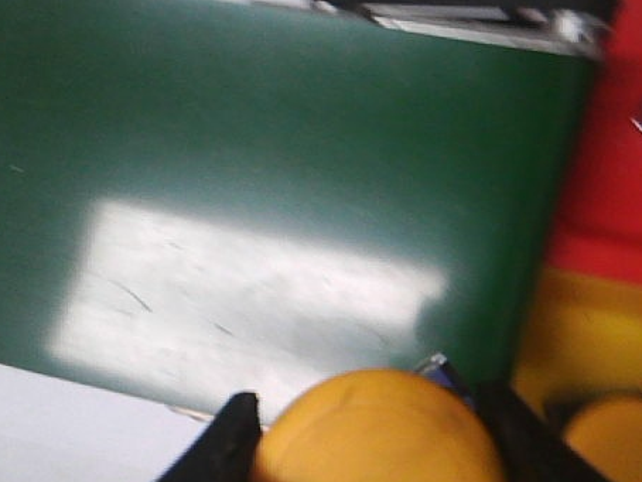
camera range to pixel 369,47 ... 23.9 cm
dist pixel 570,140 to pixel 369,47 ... 7.5 cm
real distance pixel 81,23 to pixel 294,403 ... 21.1 cm
